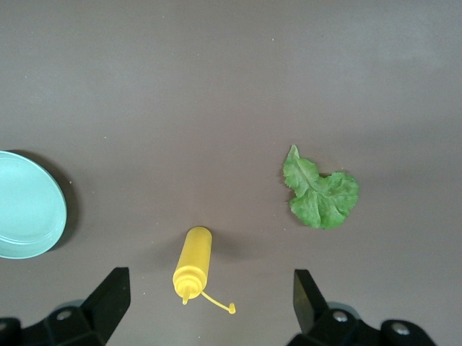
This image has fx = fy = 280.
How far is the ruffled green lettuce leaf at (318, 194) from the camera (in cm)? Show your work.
True size ≈ 14.0 cm
Edge pixels: (283, 176), (350, 211)
Size in pixels = √((350 - 283)² + (211 - 176)²) = 76 px
Depth = focal length · true size / size in pixels = 280 · 14.0 / 76 = 51.6 cm
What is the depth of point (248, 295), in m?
0.557
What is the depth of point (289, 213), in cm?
51.1
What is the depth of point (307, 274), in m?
0.138
